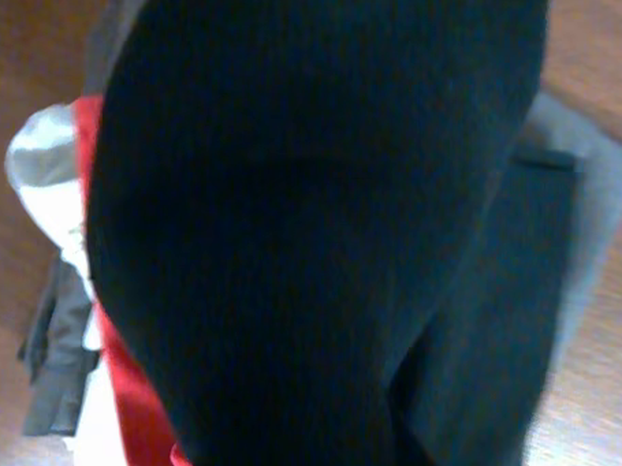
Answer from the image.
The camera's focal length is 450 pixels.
what is distance of the black garment at <49, 416> to the camera
Round it.
The depth of the black garment at <49, 416> is 23 cm.
How much higher or lower than the tool line is the black garment at <49, 416>, as seen by the wrist camera? Round it.
Aligning the fingers with the black garment at <49, 416>, as seen in the wrist camera, takes a vertical move of 11 cm down.
So is the black garment at <49, 416> left of the fingers, or right of them?
To line up with the black garment at <49, 416>, the gripper must shift left.
